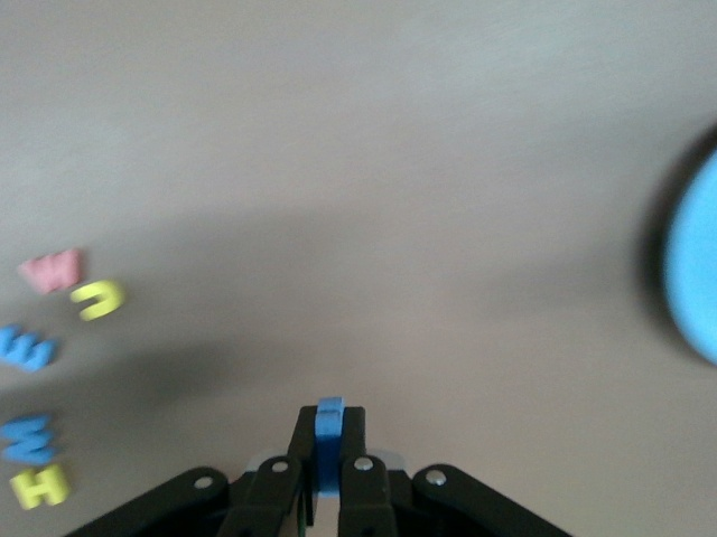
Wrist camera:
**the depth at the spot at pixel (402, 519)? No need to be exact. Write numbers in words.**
eleven centimetres

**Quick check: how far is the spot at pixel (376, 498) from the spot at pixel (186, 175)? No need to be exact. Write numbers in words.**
twenty-five centimetres

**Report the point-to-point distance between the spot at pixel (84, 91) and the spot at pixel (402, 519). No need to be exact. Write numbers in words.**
thirty centimetres

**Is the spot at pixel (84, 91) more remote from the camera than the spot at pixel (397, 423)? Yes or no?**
no

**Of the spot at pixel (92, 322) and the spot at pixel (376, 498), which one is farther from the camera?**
the spot at pixel (92, 322)

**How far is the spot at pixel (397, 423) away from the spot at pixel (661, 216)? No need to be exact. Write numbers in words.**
twenty-four centimetres

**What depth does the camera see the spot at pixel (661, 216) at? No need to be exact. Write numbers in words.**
twenty-nine centimetres

